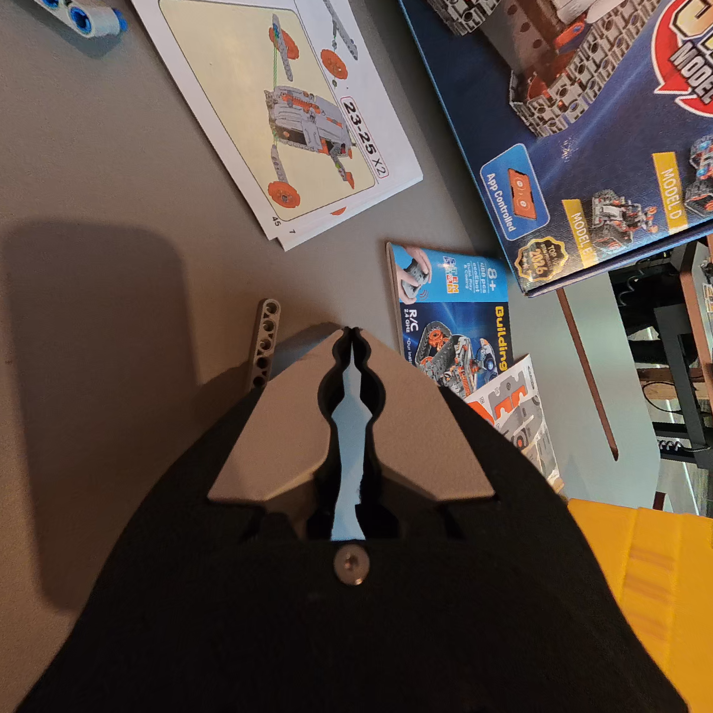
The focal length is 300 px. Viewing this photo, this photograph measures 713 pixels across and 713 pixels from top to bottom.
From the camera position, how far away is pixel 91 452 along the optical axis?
97 millimetres

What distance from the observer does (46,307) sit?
9.4 cm

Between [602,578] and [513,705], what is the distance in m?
0.03

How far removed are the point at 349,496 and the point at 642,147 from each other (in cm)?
24.6

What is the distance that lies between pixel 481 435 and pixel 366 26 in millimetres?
250

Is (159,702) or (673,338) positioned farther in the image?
(673,338)

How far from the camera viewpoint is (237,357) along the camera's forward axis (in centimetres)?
12.6

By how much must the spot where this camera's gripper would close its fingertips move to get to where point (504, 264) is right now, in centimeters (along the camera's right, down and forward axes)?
(12.4, -6.3, 9.4)

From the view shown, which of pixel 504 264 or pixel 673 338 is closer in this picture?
pixel 504 264

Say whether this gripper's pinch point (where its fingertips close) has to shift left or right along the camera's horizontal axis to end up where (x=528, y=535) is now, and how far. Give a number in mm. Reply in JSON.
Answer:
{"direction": "right", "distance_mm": 35}

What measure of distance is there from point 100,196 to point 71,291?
0.04 metres

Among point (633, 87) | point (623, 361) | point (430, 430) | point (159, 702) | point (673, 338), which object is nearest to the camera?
point (159, 702)

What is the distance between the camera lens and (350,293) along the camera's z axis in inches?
6.39

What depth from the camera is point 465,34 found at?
0.17 m

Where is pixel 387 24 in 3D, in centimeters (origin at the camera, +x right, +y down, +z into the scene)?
(2.1, -21.8, 19.6)

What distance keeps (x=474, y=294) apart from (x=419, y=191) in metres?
0.08

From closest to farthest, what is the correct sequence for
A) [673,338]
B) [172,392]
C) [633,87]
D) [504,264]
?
[172,392]
[633,87]
[504,264]
[673,338]

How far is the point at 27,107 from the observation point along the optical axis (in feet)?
0.31

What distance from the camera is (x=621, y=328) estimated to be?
1.432 feet

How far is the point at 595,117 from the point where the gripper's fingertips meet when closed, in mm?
180

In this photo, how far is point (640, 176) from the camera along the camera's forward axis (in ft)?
0.56

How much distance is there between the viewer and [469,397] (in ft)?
0.69

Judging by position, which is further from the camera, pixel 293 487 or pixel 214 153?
pixel 214 153

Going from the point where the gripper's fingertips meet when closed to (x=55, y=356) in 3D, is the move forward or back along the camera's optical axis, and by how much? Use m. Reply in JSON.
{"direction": "back", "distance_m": 0.059}

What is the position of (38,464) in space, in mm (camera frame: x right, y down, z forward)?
(-96, 32, 90)

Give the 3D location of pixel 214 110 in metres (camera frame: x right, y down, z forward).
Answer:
(-0.060, -0.104, 0.127)
